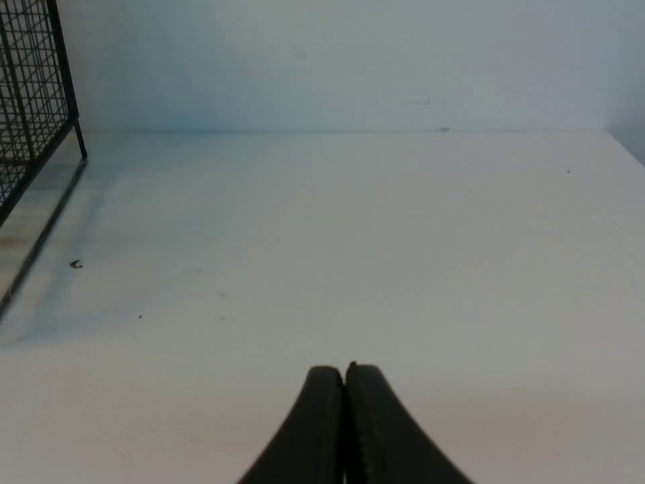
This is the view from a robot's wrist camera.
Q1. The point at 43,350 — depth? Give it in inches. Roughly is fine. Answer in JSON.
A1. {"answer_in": 16}

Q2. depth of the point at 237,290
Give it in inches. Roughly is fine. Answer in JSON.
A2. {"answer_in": 19}

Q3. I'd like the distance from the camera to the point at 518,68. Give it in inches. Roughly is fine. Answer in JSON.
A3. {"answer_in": 27}

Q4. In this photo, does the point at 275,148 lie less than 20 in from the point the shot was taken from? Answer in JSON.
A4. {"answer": false}

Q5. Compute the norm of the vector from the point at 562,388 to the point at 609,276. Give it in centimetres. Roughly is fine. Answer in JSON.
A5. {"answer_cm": 15}

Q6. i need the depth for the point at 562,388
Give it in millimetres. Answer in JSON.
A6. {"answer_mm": 389}

